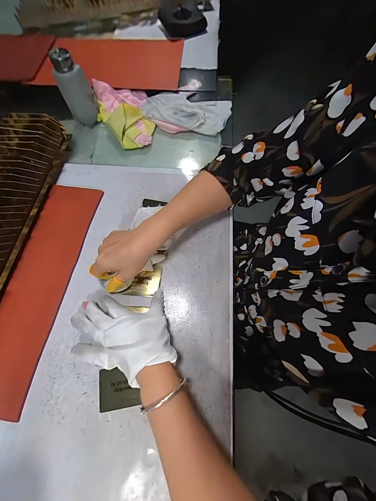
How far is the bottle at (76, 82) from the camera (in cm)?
43.1
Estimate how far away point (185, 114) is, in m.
0.46
